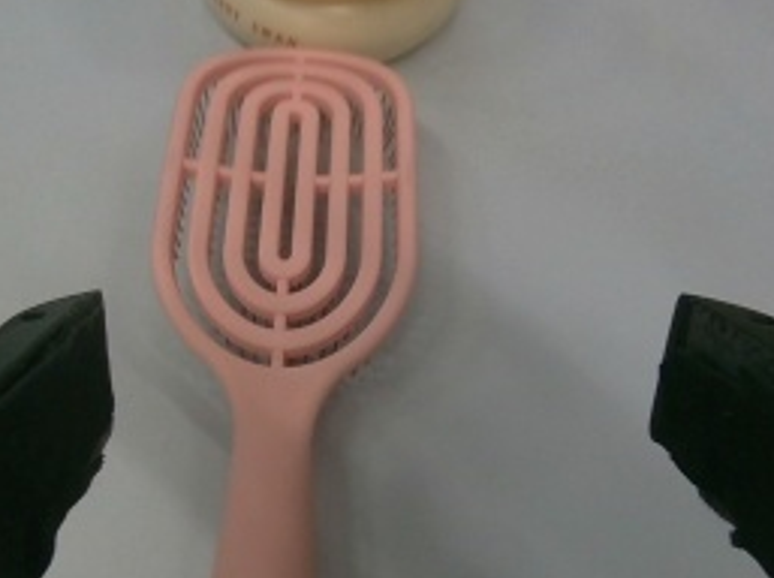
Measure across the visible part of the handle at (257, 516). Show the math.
True size ≈ 2.4 cm
Endpoints: (222, 516), (316, 517)
Size in pixels = √((316 - 222)² + (517 - 516)²) = 94 px
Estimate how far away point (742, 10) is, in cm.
26.8
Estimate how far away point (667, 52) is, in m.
0.257
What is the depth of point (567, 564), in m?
0.177
